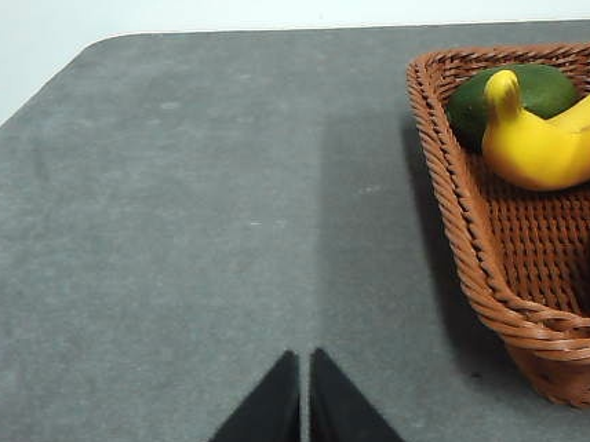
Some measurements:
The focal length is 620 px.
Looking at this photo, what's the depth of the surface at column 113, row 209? The camera is 40 cm from the surface at column 113, row 209.
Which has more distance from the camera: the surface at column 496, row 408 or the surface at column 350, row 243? It's the surface at column 350, row 243.
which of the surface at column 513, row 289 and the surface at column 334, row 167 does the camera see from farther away That's the surface at column 334, row 167.
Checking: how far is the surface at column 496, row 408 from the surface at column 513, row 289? Approximately 7 cm.
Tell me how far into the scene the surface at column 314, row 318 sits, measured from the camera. The surface at column 314, row 318 sits about 31 cm away.
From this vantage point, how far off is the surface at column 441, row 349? 28 cm from the camera.
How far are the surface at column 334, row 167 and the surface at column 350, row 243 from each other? It comes to 9 cm.
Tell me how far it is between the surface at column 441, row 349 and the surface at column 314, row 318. Estimated: 6 cm.
